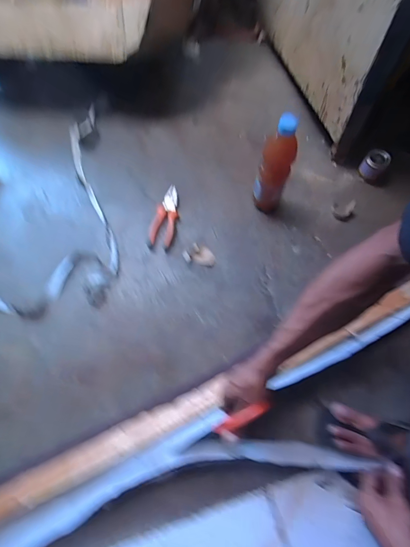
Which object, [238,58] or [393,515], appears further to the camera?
[238,58]

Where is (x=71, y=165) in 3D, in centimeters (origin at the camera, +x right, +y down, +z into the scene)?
(-34.8, -28.1, 78.3)

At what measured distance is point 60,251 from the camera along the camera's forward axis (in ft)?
2.317

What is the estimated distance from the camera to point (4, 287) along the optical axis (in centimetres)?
66.8

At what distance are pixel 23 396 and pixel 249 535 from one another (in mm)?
473

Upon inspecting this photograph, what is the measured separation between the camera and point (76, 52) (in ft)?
2.301

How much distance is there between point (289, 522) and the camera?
50.1 cm

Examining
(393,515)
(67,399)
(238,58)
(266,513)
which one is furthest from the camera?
(238,58)

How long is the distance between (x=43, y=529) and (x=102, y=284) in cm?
43.3

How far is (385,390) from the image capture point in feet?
1.926

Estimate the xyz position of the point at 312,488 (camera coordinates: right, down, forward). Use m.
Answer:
(0.186, 0.374, 0.523)

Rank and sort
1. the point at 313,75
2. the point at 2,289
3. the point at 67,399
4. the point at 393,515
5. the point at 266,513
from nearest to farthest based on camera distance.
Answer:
the point at 393,515, the point at 266,513, the point at 67,399, the point at 2,289, the point at 313,75

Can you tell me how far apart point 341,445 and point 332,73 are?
782mm

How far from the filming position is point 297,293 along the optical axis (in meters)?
0.662

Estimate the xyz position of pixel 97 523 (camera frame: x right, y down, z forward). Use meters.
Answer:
(-0.178, 0.413, 0.498)

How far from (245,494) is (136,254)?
515mm

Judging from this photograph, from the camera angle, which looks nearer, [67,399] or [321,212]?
[67,399]

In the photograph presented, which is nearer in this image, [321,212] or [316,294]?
[316,294]

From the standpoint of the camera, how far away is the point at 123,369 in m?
0.603

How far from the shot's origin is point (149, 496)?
512mm

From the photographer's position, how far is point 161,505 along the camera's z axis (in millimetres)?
509

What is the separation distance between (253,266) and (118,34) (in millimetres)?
594

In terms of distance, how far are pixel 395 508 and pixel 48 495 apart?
0.540 meters
